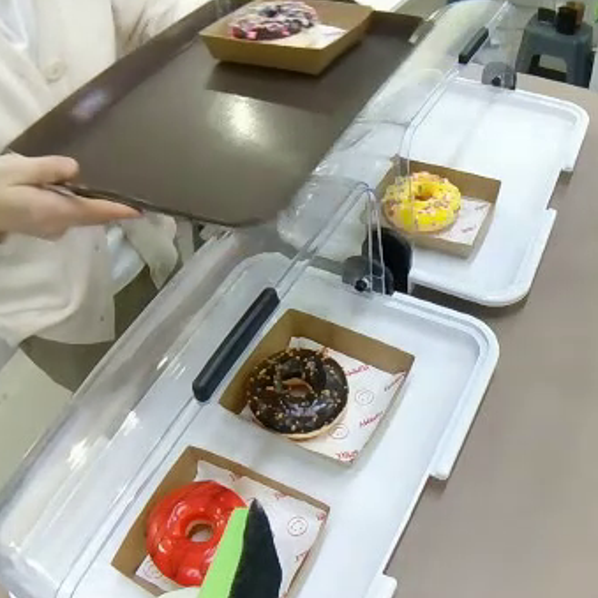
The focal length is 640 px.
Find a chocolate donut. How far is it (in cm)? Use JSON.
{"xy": [297, 388], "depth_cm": 58.0}
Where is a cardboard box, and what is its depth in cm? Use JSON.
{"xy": [313, 60], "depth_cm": 57.0}
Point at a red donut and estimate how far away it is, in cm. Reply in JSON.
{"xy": [200, 503], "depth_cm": 49.5}
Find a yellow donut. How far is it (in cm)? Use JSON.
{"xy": [418, 201], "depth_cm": 75.3}
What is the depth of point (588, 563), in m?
0.502
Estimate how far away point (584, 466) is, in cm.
56.4
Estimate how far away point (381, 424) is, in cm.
58.3
